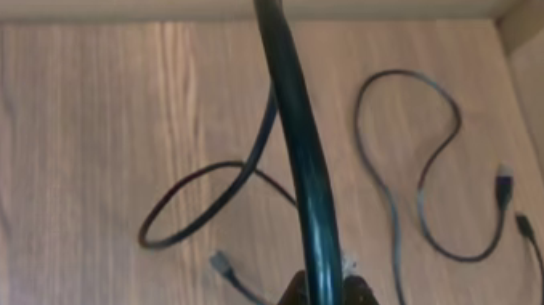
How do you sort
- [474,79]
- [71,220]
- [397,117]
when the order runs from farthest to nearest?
[474,79]
[397,117]
[71,220]

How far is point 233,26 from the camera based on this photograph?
559 millimetres

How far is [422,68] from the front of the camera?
59.1 centimetres

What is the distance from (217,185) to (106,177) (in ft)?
0.321

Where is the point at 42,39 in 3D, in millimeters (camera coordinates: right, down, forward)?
(-215, -108, 515)

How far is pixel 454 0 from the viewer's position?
0.595m

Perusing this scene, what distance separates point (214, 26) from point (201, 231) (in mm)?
215

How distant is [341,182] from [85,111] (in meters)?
0.252

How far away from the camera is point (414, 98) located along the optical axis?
0.576 meters

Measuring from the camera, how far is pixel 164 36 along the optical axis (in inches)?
21.28

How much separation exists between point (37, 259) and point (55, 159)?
0.085 m

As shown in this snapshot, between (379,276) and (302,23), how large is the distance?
28.3 centimetres

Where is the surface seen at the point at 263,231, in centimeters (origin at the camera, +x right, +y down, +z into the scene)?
(-0.6, 7.4, 50.1)

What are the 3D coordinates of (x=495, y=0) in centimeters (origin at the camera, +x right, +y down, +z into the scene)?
(27.6, -18.8, 60.6)

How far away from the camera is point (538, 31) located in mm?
570

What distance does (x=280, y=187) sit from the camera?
0.515 metres

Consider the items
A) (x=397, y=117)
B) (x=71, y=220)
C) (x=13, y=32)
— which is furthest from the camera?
(x=397, y=117)

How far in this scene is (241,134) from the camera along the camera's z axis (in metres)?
0.526

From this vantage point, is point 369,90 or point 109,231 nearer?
point 109,231

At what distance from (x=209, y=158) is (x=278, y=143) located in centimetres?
7.0

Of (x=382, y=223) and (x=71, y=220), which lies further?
(x=382, y=223)

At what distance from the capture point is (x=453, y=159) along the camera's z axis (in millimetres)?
563

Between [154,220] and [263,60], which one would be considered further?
[263,60]
